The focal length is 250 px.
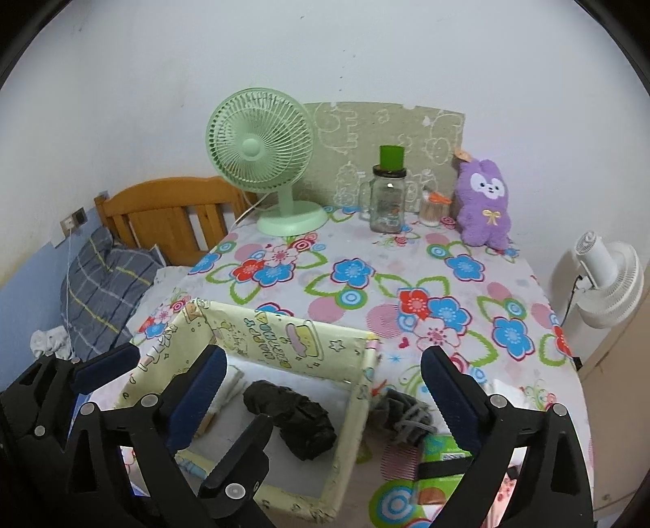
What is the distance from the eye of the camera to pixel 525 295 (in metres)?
0.349

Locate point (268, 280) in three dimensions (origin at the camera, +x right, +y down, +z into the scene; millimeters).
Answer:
(-95, 3, 428)

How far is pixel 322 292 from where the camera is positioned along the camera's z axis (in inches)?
15.49

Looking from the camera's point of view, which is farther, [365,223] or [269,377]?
[365,223]

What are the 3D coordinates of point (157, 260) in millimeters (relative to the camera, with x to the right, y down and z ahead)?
(-679, -75, 861)

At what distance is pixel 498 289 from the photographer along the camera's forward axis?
1.205ft

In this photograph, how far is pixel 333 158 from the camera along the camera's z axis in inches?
23.39

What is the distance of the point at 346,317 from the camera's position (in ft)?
1.147

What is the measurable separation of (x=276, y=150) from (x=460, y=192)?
1.341 ft

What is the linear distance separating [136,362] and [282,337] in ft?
0.445

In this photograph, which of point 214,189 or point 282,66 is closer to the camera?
point 282,66

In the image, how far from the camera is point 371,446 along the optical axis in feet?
0.676

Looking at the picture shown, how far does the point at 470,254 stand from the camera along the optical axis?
1.494 ft

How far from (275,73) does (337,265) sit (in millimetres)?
518

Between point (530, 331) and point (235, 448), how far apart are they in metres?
0.417

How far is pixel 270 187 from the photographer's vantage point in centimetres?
47.6

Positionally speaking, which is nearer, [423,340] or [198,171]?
[423,340]

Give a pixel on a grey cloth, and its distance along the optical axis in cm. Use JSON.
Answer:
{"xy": [402, 410], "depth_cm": 19.6}
